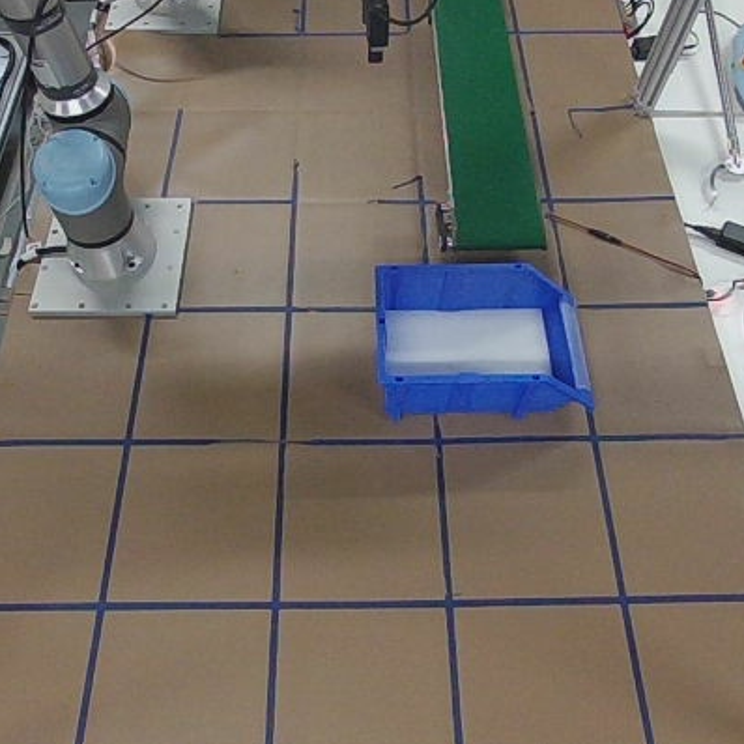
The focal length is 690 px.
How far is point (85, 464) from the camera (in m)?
1.05
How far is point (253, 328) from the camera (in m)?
1.16
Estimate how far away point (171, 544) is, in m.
0.99
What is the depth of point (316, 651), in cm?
91.9
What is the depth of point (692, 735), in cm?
86.3
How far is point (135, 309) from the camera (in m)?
1.18
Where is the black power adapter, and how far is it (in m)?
(739, 238), 1.329 m
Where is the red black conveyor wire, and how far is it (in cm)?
(599, 234), 125.6 cm
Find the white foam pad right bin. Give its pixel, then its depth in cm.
(415, 341), 111.3 cm
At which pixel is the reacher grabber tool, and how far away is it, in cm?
(735, 163), 142.7 cm
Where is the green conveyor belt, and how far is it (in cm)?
(494, 197), 121.1 cm
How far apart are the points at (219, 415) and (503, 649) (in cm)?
53.2
